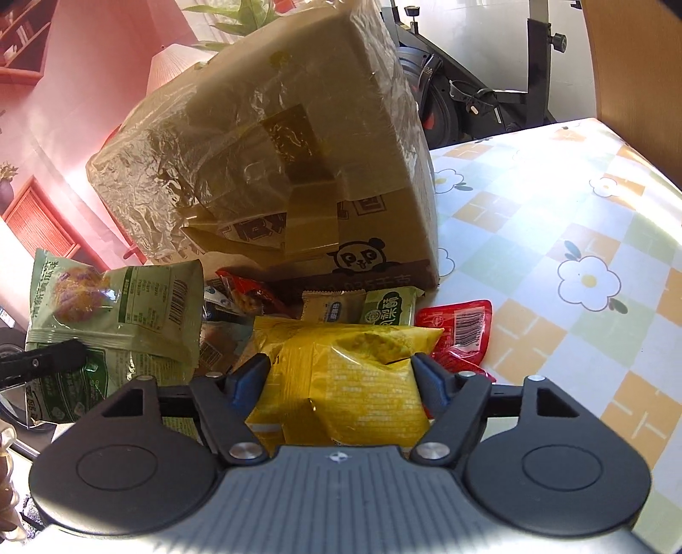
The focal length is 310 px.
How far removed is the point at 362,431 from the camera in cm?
10.7

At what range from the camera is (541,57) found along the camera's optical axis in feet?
1.814

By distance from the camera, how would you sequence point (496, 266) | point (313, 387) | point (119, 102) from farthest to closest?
1. point (119, 102)
2. point (496, 266)
3. point (313, 387)

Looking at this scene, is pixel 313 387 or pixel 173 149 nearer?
pixel 313 387

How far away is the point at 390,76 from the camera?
0.182 meters

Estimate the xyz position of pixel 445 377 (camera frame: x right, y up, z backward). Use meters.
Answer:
(0.036, -0.032, -0.100)

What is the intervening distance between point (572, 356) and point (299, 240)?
0.613 feet

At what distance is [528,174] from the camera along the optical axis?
0.303 m

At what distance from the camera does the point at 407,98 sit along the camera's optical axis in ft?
0.777

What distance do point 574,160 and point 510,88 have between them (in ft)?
3.294

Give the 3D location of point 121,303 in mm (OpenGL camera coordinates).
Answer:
(-144, -14, -174)

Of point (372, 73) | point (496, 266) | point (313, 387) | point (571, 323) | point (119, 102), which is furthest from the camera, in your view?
point (119, 102)

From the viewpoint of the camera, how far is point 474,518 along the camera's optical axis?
0.036 m

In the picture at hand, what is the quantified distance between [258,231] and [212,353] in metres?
0.115

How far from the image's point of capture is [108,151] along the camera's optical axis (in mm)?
201

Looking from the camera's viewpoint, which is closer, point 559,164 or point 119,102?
point 559,164

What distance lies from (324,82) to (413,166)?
0.276 ft

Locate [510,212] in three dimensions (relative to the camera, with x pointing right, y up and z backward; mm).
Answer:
(168, 67, -274)

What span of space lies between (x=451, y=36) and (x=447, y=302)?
1.370 m

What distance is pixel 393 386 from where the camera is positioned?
0.116 meters

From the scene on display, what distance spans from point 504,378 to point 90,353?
0.893 ft

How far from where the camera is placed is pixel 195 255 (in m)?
0.284

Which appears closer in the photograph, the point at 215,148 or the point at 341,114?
the point at 341,114
